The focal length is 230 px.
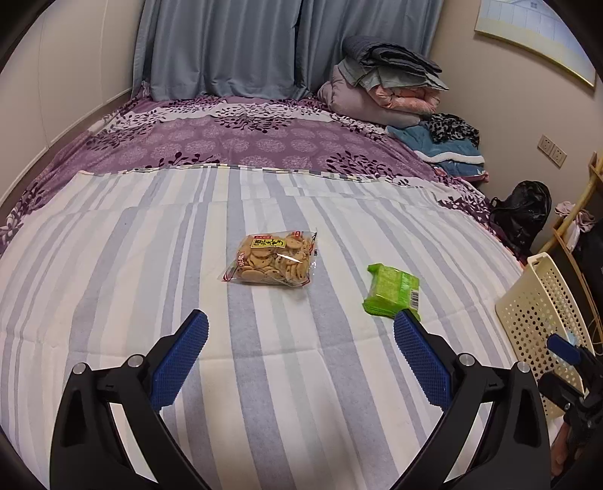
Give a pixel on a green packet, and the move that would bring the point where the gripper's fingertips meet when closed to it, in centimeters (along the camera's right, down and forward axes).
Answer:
(392, 289), offset (10.5, 1.3, 11.5)

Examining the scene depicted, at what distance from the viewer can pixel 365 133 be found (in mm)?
976

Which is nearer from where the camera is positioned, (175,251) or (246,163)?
(175,251)

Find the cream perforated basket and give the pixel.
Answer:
[543, 301]

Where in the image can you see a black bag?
[524, 215]

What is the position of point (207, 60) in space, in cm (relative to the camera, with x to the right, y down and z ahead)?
(-50.6, -103.0, 88.9)

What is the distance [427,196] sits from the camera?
0.682 metres

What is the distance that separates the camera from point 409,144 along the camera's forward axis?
1.004 meters

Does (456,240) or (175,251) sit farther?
(456,240)

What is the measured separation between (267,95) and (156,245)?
1.212 metres

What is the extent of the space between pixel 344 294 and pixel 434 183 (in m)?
0.769

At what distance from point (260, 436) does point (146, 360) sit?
138mm

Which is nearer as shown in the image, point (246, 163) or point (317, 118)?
point (246, 163)

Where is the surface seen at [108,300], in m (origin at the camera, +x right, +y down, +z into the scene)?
(-0.214, 0.060, 0.190)

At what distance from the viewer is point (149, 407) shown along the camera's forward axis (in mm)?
43

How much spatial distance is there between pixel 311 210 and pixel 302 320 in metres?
0.206

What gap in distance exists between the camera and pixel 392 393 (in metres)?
0.180

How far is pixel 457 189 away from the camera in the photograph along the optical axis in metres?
0.812

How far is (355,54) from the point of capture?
886 mm

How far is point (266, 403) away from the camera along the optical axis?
6.40 inches
